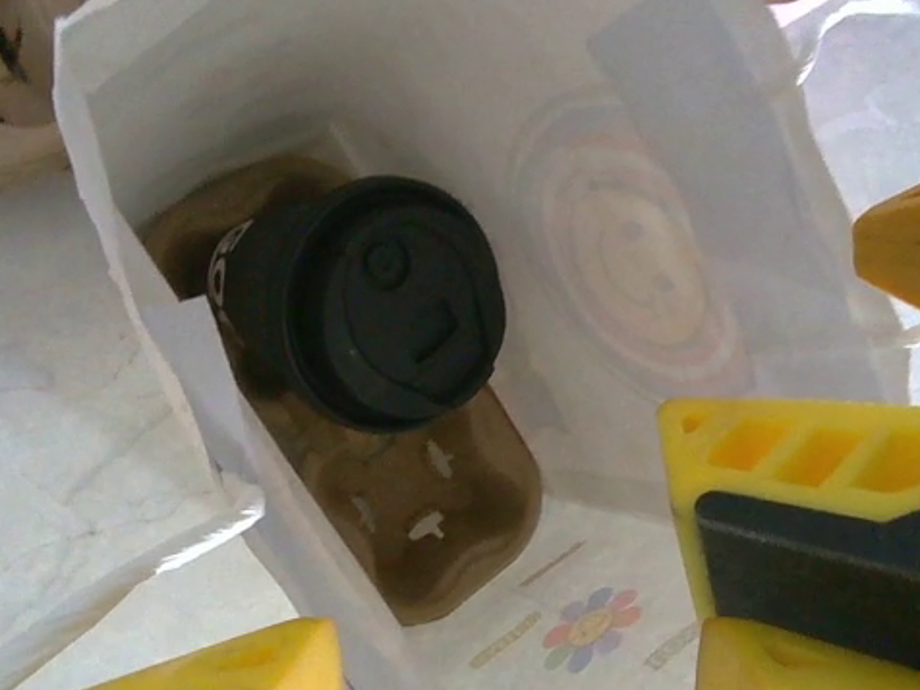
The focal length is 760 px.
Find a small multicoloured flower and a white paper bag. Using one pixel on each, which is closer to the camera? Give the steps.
Small multicoloured flower: pixel (594, 621), depth ≈ 27.4 cm
White paper bag: pixel (573, 68), depth ≈ 20.9 cm
Depths: 20.9 < 27.4
Closer: white paper bag
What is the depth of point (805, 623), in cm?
8.2
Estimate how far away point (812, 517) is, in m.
0.081
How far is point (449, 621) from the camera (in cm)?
34.1
